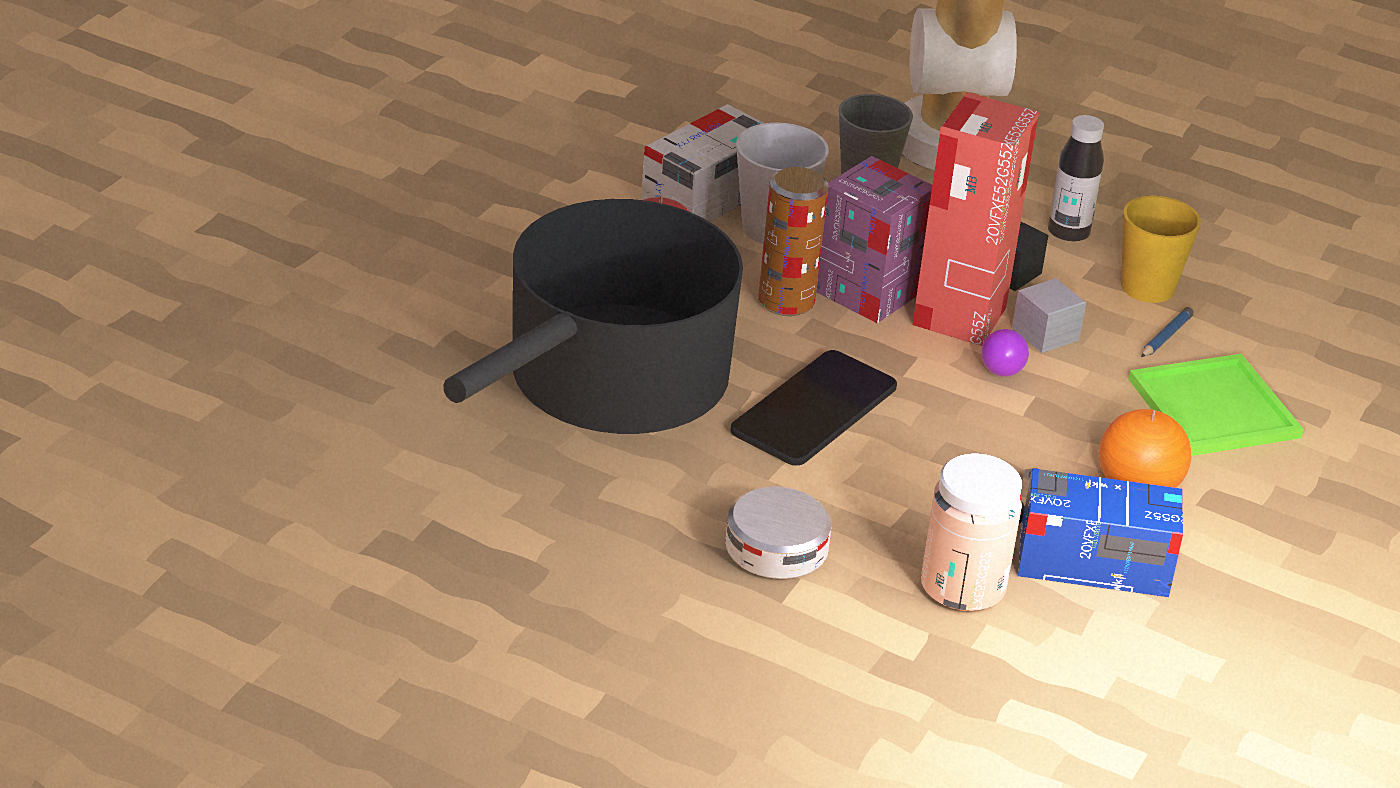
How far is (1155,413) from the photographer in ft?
7.545

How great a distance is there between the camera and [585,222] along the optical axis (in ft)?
7.975

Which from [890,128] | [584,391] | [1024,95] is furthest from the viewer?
[1024,95]

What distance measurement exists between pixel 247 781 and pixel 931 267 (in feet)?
2.717

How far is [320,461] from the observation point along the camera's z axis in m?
2.280

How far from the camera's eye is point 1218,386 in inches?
96.65

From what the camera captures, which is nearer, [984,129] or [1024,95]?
[984,129]

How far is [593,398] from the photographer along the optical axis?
232.0cm

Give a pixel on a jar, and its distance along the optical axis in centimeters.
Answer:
(972,532), 212.8 centimeters

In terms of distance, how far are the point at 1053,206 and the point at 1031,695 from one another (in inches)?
26.61

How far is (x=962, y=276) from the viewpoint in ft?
8.045

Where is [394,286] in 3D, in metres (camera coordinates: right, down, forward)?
(-0.281, -0.099, 2.496)

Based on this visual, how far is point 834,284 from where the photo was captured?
2.515 m

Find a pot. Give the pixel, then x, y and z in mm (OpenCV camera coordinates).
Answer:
(621, 286), at (-72, -98, 2480)

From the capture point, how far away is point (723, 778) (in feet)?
6.599

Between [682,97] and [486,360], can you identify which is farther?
[682,97]

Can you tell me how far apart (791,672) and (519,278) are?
0.439 meters

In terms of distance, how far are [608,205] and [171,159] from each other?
488 mm

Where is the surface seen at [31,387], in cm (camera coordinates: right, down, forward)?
(-57.6, -0.6, 233.4)
